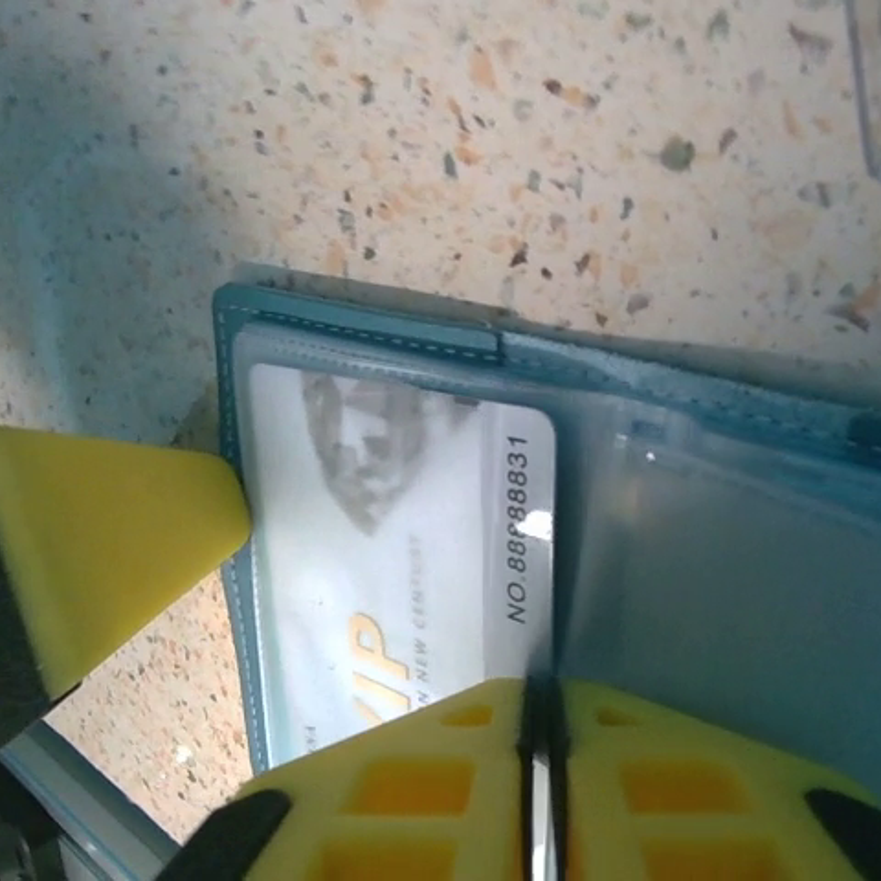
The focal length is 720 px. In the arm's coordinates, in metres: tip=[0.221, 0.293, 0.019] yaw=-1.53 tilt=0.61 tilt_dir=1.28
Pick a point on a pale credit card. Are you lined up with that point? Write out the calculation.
Pale credit card: at (382, 533)
Where the gripper would land, going straight down: (583, 675)
Offset right in the picture ≈ -0.028 m
Offset up in the picture ≈ 0.019 m
Picture right, in the arm's axes = (cos(yaw), sin(yaw)) = (cos(-1.53), sin(-1.53)) = (0.041, -0.999)
Picture up, in the arm's axes = (-sin(yaw), cos(yaw)) = (0.999, 0.041)
Move = offset right × picture right + offset up × picture up = -0.028 × (0.041, -0.999) + 0.019 × (0.999, 0.041) = (0.018, 0.029) m
Goal = tip + move = (0.221, 0.293) + (0.018, 0.029) = (0.239, 0.322) m
Distance to move = √(0.018² + 0.029²) = 0.034 m
Lined up (within 0.02 m)? 0.034 ≥ 0.02, so no
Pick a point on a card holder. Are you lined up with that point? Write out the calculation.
Card holder: at (364, 331)
Where the gripper would land, going straight down: (583, 675)
Offset right in the picture ≈ -0.034 m
Offset up in the picture ≈ 0.047 m
Picture right, in the arm's axes = (cos(yaw), sin(yaw)) = (cos(-1.53), sin(-1.53)) = (0.041, -0.999)
Picture up, in the arm's axes = (-sin(yaw), cos(yaw)) = (0.999, 0.041)
Move = offset right × picture right + offset up × picture up = -0.034 × (0.041, -0.999) + 0.047 × (0.999, 0.041) = (0.046, 0.036) m
Goal = tip + move = (0.221, 0.293) + (0.046, 0.036) = (0.267, 0.329) m
Distance to move = √(0.046² + 0.036²) = 0.058 m
Lined up (within 0.02 m)? 0.058 ≥ 0.02, so no
